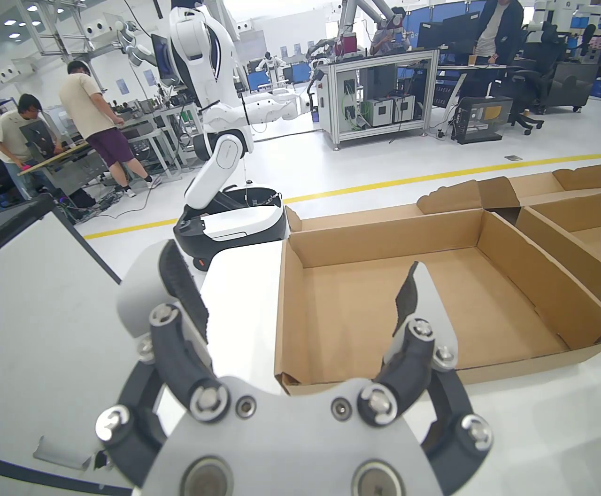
Which is the more distant of point [484, 294] and point [486, 126]?
point [486, 126]

Camera distance of point [118, 216]? Measure in feet. Round it. Digits only.
8

What is the range offset of point [303, 191] behind point [520, 328]? Measure in feet. Round it. Digits only.
6

What is the distance between point [486, 126] and point [484, 294], measured point to point? Measure in feet. Round it. Digits only.
10

distance from camera to point [486, 160]? Measure in feet. Round it. Digits only.
7

